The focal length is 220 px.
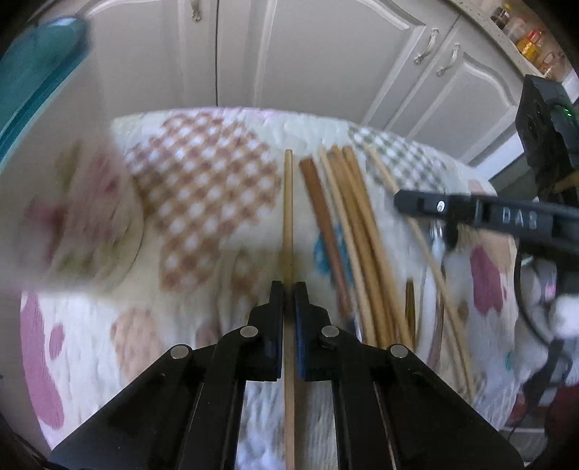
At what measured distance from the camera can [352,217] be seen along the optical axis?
5.86 inches

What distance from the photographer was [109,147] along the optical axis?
2.66 inches

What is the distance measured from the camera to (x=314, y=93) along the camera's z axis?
0.430m

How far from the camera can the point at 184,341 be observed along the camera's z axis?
4.20 inches

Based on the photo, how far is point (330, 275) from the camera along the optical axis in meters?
0.137

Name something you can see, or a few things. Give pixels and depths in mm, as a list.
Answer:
- quilted patchwork cloth [203,195]: 140 mm
- dark-handled utensil [325,224]: 146 mm

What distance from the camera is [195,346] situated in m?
0.107

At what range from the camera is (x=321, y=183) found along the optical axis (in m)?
0.160

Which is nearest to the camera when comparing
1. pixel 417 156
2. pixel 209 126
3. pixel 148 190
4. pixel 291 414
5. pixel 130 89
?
pixel 291 414

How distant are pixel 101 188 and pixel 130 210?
1.42 inches

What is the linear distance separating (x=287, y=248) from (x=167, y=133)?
0.447 feet

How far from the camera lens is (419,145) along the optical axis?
20.3 centimetres

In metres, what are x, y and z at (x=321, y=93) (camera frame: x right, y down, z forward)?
(0.081, -0.327, 0.431)

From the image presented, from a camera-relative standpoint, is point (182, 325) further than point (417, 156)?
No

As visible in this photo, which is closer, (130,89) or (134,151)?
(134,151)

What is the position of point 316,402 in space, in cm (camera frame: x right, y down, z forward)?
(1.8, 10.0, 10.6)

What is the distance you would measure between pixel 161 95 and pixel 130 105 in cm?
9.7

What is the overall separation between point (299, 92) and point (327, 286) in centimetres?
46.3
